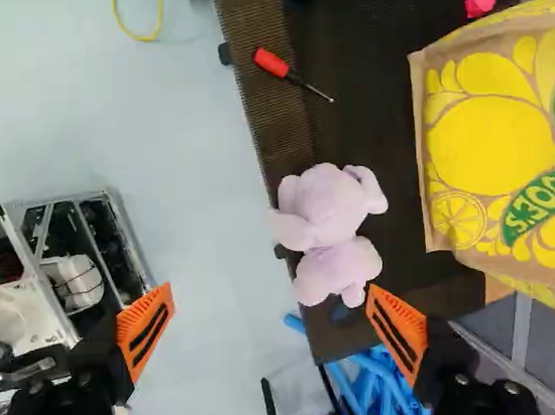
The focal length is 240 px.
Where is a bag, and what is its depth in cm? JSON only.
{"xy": [497, 87], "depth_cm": 35.4}
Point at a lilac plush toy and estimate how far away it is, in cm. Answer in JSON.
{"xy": [325, 203], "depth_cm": 34.3}
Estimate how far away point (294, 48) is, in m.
0.433
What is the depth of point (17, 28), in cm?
82.1
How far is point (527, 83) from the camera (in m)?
0.328
